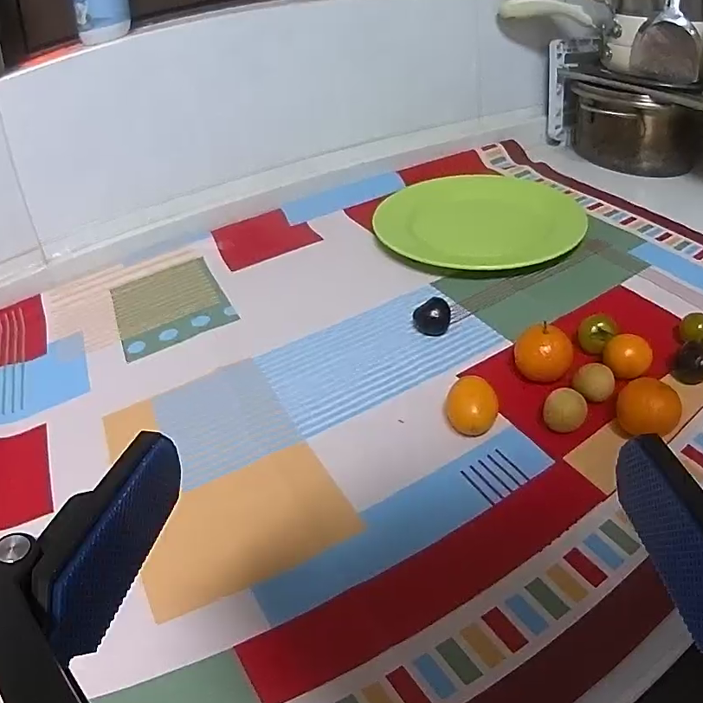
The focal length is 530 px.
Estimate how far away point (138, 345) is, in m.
0.42
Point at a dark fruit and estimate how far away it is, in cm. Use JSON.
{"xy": [695, 364], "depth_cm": 32.3}
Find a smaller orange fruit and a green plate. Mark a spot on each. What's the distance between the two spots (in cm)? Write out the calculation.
Smaller orange fruit: pixel (469, 407), depth: about 31.0 cm
Green plate: pixel (474, 223), depth: about 55.9 cm
Difference in the image plane: about 14.3 cm
Depth difference = 55.9 - 31.0 = 24.9 cm
Distance = sqrt(difference in the image plane^2 + depth difference^2) = sqrt(14.3^2 + 24.9^2) = 28.7 cm
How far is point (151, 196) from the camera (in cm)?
53.0
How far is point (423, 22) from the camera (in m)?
0.61
